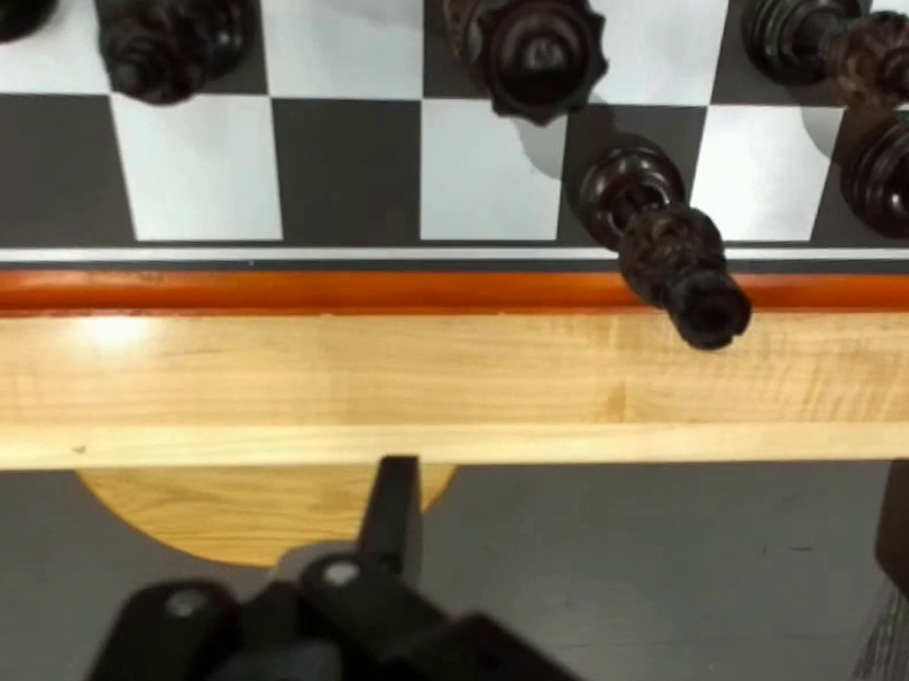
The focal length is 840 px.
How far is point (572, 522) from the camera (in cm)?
160.4
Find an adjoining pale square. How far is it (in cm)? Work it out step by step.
Position in the image: (198, 146)
Edge pixels: (123, 167), (276, 167)
Size in pixels = 276 − 123 = 153 px
Physical size ≈ 4.0 cm
Depth = focal length × physical size / size in pixels = 840 × 4.0 / 153 = 22.0 cm
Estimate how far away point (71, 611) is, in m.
1.556
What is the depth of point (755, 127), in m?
0.238
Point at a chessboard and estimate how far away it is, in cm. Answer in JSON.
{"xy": [330, 190], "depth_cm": 23.5}
